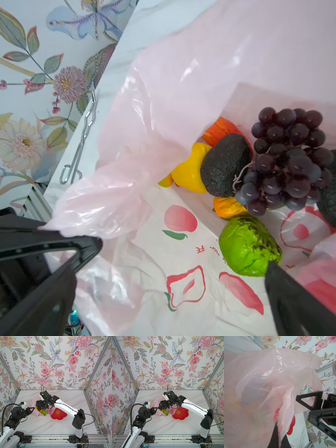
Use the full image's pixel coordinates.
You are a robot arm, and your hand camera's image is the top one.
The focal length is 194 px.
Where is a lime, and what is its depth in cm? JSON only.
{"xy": [248, 246], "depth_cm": 23.0}
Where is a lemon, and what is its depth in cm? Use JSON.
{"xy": [189, 172], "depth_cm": 27.6}
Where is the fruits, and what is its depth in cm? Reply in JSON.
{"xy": [273, 180], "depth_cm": 18.7}
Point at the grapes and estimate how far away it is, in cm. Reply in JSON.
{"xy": [285, 159], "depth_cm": 19.1}
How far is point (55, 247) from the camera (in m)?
0.129
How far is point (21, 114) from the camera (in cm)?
46.0
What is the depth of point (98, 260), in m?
0.141
